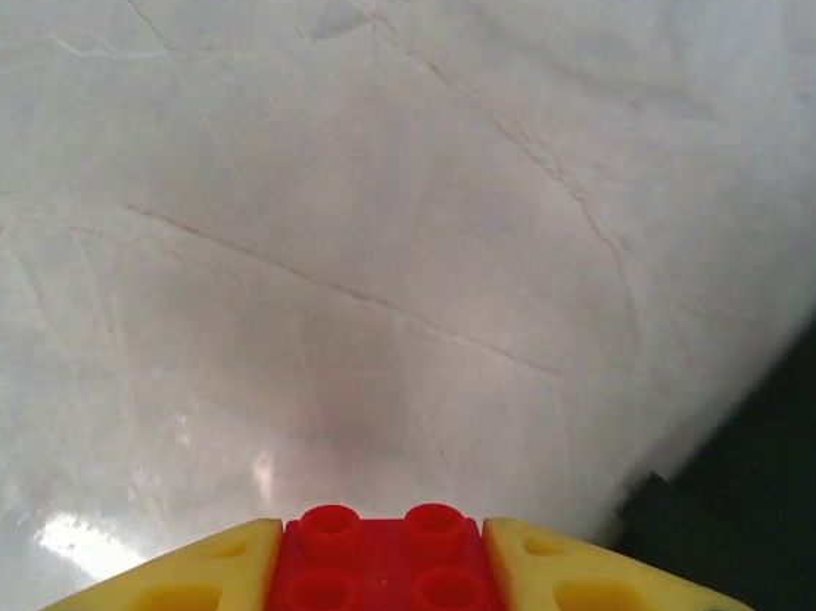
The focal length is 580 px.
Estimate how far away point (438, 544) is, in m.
0.08
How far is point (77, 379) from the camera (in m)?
0.11
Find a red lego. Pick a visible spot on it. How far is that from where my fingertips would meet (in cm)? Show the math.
Where the fingertips would meet: pixel (383, 553), depth ≈ 9.3 cm
Red lego: pixel (379, 601), depth ≈ 6.9 cm
Ahead = object depth - fingertip depth = 6.9 - 9.3 = -2.4 cm
Right of the fingertips ≈ -0.1 cm
Down from the fingertips ≈ -0.3 cm
Total distance = sqrt(ahead^2 + right^2 + down^2) = sqrt((-2.4)^2 + (-0.1)^2 + (-0.3)^2) = 2.4 cm
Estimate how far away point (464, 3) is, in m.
0.11
